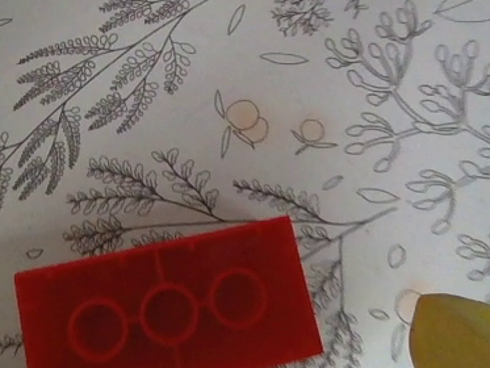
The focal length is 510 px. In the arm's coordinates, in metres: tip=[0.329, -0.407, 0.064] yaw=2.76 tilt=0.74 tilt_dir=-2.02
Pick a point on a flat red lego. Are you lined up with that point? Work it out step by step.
Flat red lego: pixel (167, 316)
Where the gripper would land if lowered vertically: (181, 320)
Error right in the image ≈ -0.004 m
Error up in the image ≈ 0.001 m
Image right, in the arm's axes = (cos(yaw), sin(yaw)) = (cos(2.76), sin(2.76)) = (-0.928, 0.372)
Image up, in the arm's axes = (-sin(yaw), cos(yaw)) = (-0.372, -0.928)
Move = error right × image right + error up × image up = -0.004 × (-0.928, 0.372) + 0.001 × (-0.372, -0.928) = (0.003, -0.002) m
New position = tip + move = (0.329, -0.407) + (0.003, -0.002) = (0.332, -0.409) m
Length of the move = √(0.003² + (-0.002)²) = 0.004 m
Lined up (within 0.02 m)? 0.004 < 0.02, so yes
